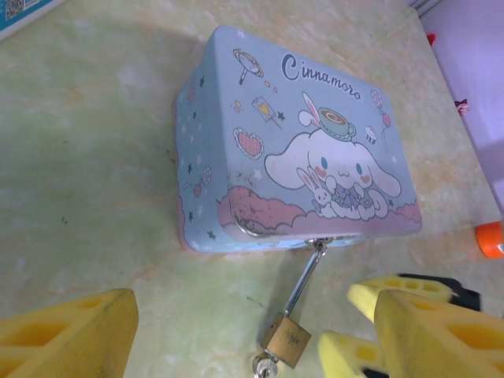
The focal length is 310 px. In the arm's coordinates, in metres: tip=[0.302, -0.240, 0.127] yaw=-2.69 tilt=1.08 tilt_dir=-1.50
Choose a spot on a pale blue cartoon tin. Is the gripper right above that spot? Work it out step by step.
Pale blue cartoon tin: pixel (307, 134)
Spot straight below the gripper: (146, 307)
Gap right in the picture ≈ 0.062 m
Gap up in the picture ≈ 0.102 m
Picture right, in the arm's axes = (cos(yaw), sin(yaw)) = (cos(-2.69), sin(-2.69)) = (-0.900, -0.436)
Picture up, in the arm's axes = (-sin(yaw), cos(yaw)) = (0.436, -0.900)
Move = gap right · picture right + gap up · picture up = 0.062 · (-0.900, -0.436) + 0.102 · (0.436, -0.900) = (-0.011, -0.119) m
New position = tip + move = (0.302, -0.240) + (-0.011, -0.119) = (0.291, -0.359) m
Length of the move = √((-0.011)² + (-0.119)²) = 0.120 m
Lined up (within 0.02 m)? 0.120 ≥ 0.02, so no
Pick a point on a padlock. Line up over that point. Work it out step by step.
Padlock: pixel (285, 339)
Spot straight below the gripper: (146, 307)
Gap right in the picture ≈ 0.091 m
Gap up in the picture ≈ -0.016 m
Picture right, in the arm's axes = (cos(yaw), sin(yaw)) = (cos(-2.69), sin(-2.69)) = (-0.900, -0.436)
Picture up, in the arm's axes = (-sin(yaw), cos(yaw)) = (0.436, -0.900)
Move = gap right · picture right + gap up · picture up = 0.091 · (-0.900, -0.436) + (-0.016) · (0.436, -0.900) = (-0.089, -0.025) m
New position = tip + move = (0.302, -0.240) + (-0.089, -0.025) = (0.213, -0.265) m
Length of the move = √((-0.089)² + (-0.025)²) = 0.092 m
Lined up before the move (within 0.02 m)? 0.092 ≥ 0.02, so no
